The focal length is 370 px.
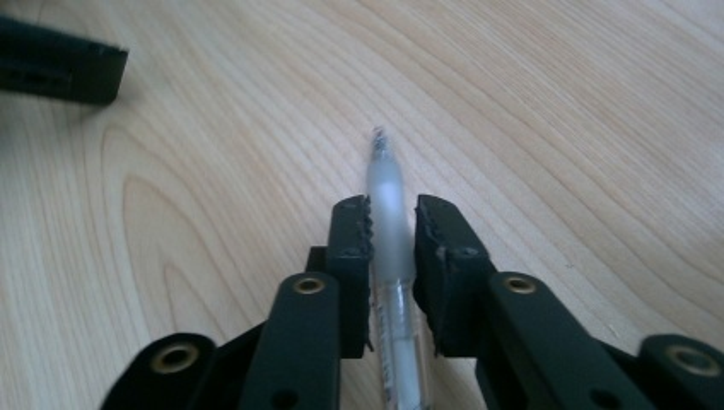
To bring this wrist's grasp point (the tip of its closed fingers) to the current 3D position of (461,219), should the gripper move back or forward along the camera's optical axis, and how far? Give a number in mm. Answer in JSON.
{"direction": "back", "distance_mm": 27}

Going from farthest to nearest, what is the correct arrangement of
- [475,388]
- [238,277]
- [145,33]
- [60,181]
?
[145,33], [60,181], [238,277], [475,388]

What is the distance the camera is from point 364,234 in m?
0.081

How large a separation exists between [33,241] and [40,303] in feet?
0.076

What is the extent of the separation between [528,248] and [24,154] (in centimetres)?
18.3

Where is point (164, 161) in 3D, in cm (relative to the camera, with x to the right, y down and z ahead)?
(-7.1, -1.6, 13.4)

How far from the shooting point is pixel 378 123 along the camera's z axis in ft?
0.442

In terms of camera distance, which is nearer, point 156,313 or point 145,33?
point 156,313

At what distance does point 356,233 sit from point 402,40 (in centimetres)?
10.4

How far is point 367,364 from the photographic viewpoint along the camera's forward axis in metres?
0.083

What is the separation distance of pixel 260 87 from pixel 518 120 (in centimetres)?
9.8

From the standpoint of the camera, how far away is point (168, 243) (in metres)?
0.120

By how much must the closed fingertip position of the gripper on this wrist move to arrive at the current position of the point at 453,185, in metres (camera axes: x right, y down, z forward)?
(0.021, -0.013, 0.009)

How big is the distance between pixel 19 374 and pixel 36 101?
0.357 ft

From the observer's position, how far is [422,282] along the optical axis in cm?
8.6

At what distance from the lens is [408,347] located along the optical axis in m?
0.082

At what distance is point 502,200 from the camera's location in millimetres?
118

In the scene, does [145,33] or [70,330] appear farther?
[145,33]

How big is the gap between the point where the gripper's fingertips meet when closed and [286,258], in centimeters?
3.4

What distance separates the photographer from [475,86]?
13.9cm

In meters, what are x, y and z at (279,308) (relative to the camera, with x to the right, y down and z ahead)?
(-0.014, 0.018, 0.063)

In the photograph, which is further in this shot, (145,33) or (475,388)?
(145,33)

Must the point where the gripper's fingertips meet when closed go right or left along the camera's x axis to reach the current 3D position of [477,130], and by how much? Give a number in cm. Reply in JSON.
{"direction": "right", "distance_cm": 3.2}

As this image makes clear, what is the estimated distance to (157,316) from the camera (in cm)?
11.0

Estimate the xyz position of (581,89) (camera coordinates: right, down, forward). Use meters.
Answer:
(0.081, -0.042, 0.135)

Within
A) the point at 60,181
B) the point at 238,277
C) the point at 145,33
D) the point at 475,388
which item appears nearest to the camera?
the point at 475,388

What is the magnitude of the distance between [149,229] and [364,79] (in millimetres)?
94
